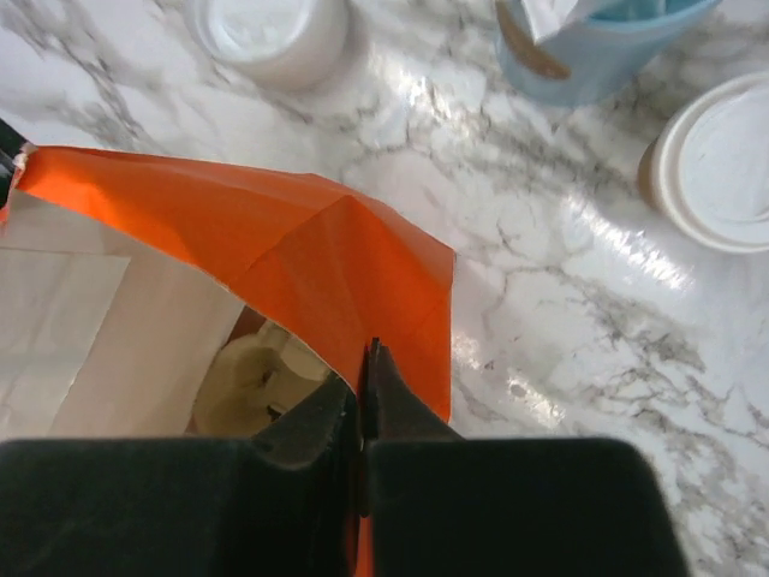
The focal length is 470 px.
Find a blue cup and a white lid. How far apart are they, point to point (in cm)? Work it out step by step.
Blue cup: at (589, 60), depth ≈ 22.1 cm
White lid: at (711, 155), depth ≈ 23.1 cm
Difference across the image ≈ 7.7 cm
Depth difference = 23.1 − 22.1 = 1.0 cm
Distance = √(difference across the image² + depth difference²) = √(7.7² + 1.0²) = 7.8 cm
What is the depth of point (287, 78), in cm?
32.8
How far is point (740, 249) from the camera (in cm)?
24.1
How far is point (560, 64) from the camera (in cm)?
23.7
